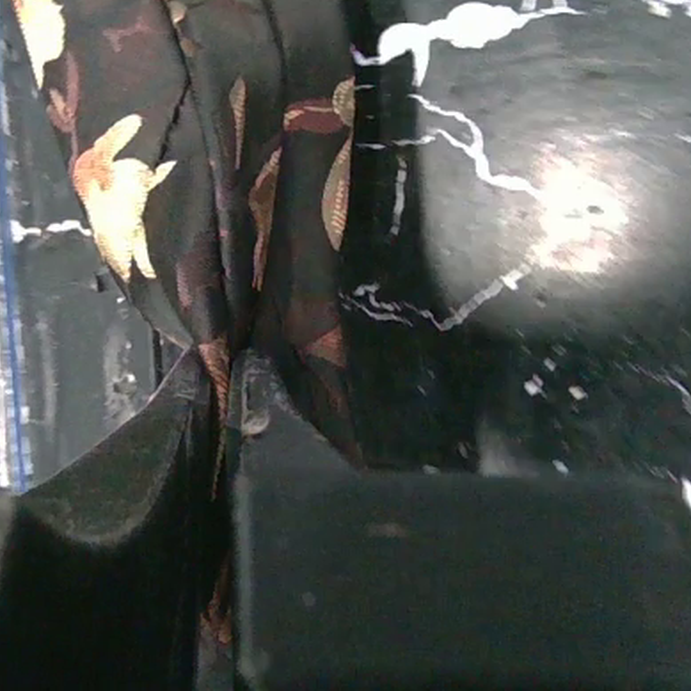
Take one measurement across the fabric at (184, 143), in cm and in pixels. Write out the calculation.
Physical size: about 5.6 cm
Edge pixels: (73, 181), (353, 88)
Size in pixels = sqrt((353 - 73)^2 + (181 - 88)^2) = 295 px
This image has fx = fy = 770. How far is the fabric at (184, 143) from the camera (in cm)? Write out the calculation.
Distance from the camera = focal length * physical size / size in pixels = 770 * 5.6 / 295 = 14.6 cm
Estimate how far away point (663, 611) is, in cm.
3.1
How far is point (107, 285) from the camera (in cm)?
22.5
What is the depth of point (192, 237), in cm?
13.8
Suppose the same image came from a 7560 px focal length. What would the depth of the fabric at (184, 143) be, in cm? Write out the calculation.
Distance from the camera = focal length * physical size / size in pixels = 7560 * 5.6 / 295 = 143.5 cm
